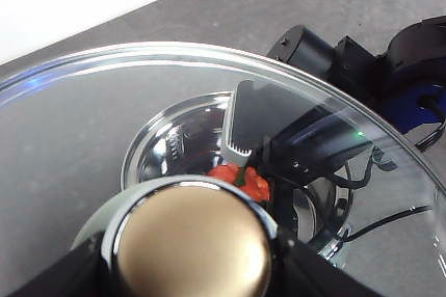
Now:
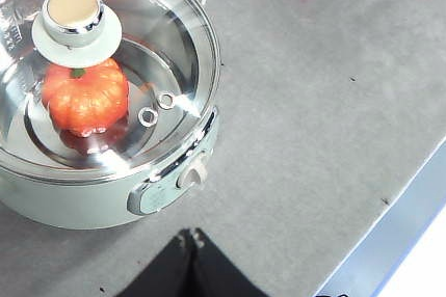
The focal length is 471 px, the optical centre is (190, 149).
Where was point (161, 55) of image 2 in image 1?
hidden
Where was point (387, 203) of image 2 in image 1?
out of view
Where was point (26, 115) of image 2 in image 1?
hidden
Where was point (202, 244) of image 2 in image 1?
on the gripper
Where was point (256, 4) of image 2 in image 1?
hidden
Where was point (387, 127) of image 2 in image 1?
out of view
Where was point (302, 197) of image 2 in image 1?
out of view
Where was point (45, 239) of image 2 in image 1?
out of view
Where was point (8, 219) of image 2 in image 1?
out of view
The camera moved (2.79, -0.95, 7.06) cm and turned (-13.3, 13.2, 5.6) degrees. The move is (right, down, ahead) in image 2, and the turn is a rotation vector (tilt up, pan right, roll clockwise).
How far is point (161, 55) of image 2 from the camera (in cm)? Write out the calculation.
Match in image 1: hidden, so can't triangulate
Depth by eye: about 50.0 cm
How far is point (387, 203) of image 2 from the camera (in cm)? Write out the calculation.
Match in image 1: out of view, so can't triangulate
Depth by eye: about 52.5 cm
